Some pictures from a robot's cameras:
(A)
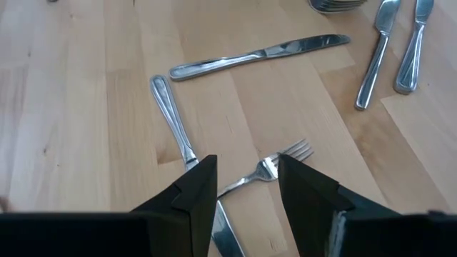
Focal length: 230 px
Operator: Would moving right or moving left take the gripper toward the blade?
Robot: Right
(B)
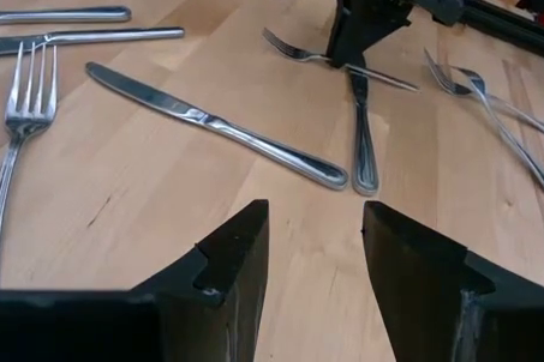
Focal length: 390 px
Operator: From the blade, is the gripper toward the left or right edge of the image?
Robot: Right
